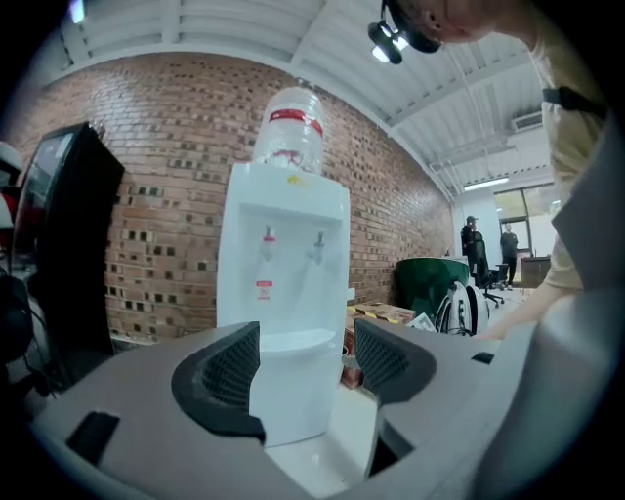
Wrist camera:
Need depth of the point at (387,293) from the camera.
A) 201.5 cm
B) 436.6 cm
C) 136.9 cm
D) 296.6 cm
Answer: C)
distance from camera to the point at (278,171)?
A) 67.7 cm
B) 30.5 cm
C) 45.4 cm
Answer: B)
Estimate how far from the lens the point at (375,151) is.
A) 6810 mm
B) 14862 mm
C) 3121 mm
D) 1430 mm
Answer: D)
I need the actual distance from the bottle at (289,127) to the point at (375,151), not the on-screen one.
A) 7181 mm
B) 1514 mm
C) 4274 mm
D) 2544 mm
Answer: B)
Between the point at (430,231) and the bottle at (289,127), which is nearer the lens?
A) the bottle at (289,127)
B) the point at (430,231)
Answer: A)
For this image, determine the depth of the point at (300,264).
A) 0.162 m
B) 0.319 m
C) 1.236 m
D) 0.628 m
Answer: B)
